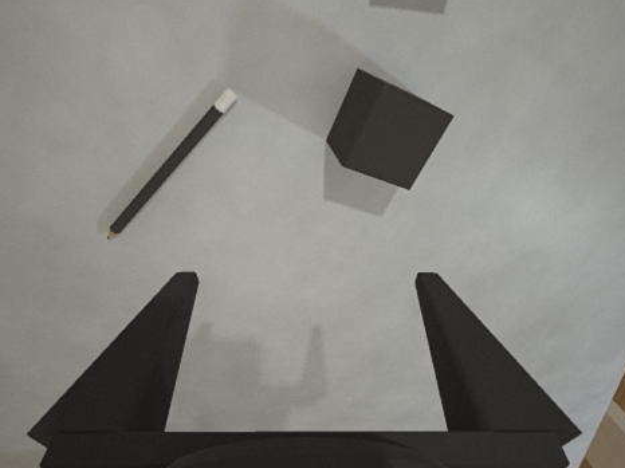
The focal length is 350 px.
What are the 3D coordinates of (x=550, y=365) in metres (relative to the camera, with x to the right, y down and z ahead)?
(0.315, 0.175, 0.458)

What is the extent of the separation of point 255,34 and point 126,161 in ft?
0.364

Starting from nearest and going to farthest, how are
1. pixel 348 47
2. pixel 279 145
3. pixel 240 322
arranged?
pixel 348 47 < pixel 279 145 < pixel 240 322

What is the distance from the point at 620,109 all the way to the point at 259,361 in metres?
0.371

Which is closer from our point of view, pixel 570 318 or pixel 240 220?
pixel 240 220

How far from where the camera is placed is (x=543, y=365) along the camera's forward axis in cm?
45.4

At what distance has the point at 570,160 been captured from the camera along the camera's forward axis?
281 millimetres

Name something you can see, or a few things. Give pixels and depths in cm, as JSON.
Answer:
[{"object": "cube", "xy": [385, 130], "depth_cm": 19.0}, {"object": "pencil", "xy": [173, 161], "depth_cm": 21.9}]

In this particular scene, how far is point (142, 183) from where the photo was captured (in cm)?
23.0

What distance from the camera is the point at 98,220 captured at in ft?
0.784

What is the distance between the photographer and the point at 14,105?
0.637 feet

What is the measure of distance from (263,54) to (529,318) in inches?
15.19

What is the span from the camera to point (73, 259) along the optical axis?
25.2cm

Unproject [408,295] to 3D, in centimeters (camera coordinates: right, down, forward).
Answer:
(9.2, 6.0, 33.5)

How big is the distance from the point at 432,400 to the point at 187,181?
415 mm

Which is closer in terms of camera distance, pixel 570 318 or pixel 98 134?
pixel 98 134

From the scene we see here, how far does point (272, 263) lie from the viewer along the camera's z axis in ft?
0.936

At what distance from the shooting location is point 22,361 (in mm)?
296
